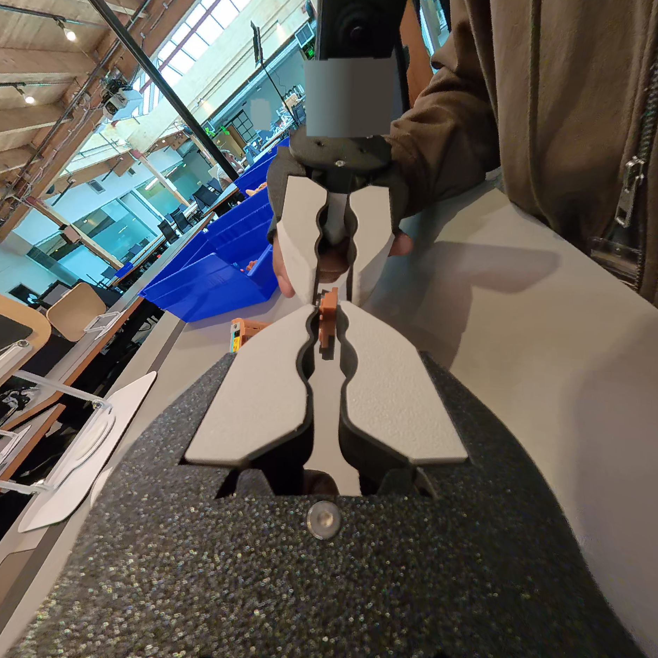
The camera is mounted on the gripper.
[request] Compare the depth of pixel column 310, row 227 and the partly built orange lego block at column 245, row 329. Which is farther?
[reply] The partly built orange lego block at column 245, row 329, by depth.
[request] If you measured straight from the partly built orange lego block at column 245, row 329 to pixel column 587, row 384 with a ruler, what would you get in cm? No need to be exact.
[reply] Looks like 28 centimeters.
[request] Range to the small brown-orange lego assembly at column 327, row 324 in cm? No need to be exact.
[reply] It's 14 centimeters away.
[request] How far from the camera would you say the grey table at column 501, row 354 is in cm? No need to be exact.
[reply] The grey table at column 501, row 354 sits about 18 centimeters away.
[request] How much more depth does pixel column 113, row 48 have than pixel column 510, row 10 in cm? No need to be exact.
[reply] Looks like 396 centimeters.
[request] Depth-wise, how much farther is pixel column 8, row 68 than pixel column 598, row 121 in cm? No need to be exact.
[reply] Estimated 331 centimeters.
[request] i need the depth for pixel column 567, row 471
(in cm) No need to be exact.
[reply] Roughly 13 centimeters from the viewpoint.
[request] distance from the grey table at column 501, row 354 to the small brown-orange lego assembly at column 327, row 324 in cm? No need to be exact.
[reply] My estimate is 11 centimeters.
